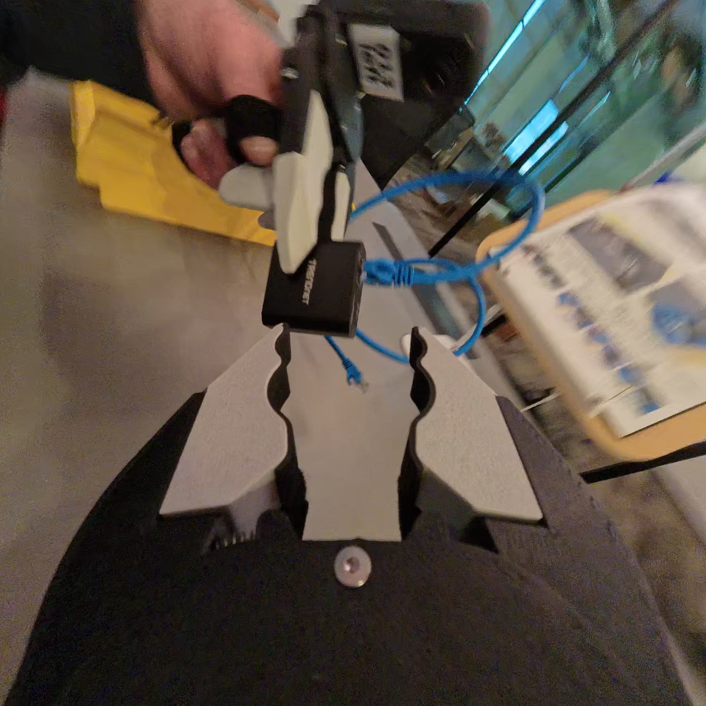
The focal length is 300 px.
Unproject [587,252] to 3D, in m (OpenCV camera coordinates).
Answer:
(0.326, -0.139, 0.428)

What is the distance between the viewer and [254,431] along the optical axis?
7.8cm

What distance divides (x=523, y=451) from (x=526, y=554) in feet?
0.084

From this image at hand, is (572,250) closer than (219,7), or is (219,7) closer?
(219,7)

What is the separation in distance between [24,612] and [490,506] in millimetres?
242

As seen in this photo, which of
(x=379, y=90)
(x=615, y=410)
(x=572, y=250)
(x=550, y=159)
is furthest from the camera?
(x=550, y=159)

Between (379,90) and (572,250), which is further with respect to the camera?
(572,250)

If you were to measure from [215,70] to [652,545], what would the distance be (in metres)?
3.672

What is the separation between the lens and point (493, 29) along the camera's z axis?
4637 millimetres

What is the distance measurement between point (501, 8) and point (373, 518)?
6941 millimetres

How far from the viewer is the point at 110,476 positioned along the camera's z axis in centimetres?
20.4

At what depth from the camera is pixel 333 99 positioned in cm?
17.4

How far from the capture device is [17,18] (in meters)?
0.161

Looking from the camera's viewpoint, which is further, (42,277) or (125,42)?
(42,277)

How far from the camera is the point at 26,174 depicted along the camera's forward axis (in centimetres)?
29.0

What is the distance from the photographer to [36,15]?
16.2 centimetres

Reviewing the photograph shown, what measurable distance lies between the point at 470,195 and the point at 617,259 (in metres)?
4.294

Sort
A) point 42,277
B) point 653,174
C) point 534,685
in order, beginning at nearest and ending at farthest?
point 534,685 < point 42,277 < point 653,174

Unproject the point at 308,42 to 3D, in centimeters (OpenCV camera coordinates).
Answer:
(-2.2, -15.4, 15.3)

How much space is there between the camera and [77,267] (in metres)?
0.269

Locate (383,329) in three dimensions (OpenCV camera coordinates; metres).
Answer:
(0.049, -0.038, 0.500)

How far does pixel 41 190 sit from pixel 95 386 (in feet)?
0.711

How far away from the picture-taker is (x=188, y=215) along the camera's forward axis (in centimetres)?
35.6
